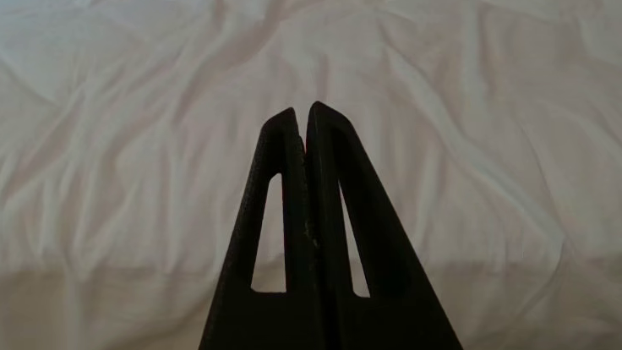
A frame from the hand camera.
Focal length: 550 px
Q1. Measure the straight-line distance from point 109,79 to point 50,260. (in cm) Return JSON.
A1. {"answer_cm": 17}

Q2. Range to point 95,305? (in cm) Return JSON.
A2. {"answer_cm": 38}

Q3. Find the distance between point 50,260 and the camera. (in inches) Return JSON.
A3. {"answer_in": 15}

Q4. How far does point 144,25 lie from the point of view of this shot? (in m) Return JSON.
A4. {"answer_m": 0.52}

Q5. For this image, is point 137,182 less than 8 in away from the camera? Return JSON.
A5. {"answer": false}

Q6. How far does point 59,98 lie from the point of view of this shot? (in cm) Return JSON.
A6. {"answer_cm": 44}

